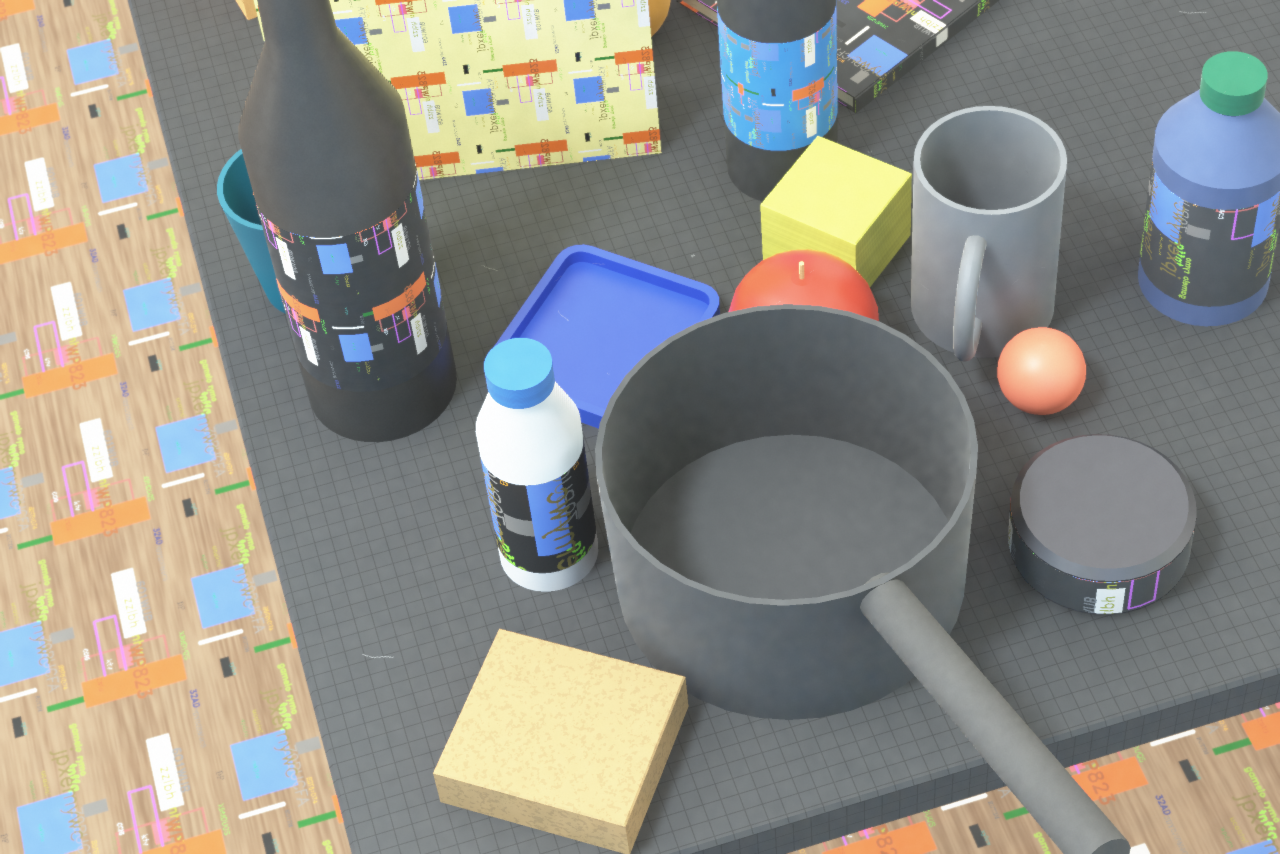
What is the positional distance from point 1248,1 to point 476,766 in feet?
2.117

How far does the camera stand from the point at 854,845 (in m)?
2.162

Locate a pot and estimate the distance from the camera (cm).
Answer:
(811, 508), 121.4 cm

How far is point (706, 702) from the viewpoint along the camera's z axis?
3.788 ft

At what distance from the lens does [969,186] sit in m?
1.273

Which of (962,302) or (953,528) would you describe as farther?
(962,302)

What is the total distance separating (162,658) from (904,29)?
3.874 feet

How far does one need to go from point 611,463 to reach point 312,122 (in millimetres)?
205

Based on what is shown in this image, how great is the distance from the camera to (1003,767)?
997 mm

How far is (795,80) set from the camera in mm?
1278

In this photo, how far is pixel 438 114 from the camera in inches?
52.70

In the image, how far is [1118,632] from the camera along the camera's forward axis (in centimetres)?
116.3

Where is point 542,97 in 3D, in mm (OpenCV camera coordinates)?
(-52, -174, 1335)

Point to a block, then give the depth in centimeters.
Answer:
[839, 208], 127.7 centimeters

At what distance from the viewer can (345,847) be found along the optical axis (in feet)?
7.204

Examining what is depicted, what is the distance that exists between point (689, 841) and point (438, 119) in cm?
43.5

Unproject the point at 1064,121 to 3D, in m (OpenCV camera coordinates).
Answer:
(0.230, -0.166, 1.370)

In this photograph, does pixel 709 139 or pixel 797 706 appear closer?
pixel 797 706

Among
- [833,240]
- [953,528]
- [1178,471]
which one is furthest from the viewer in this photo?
[833,240]
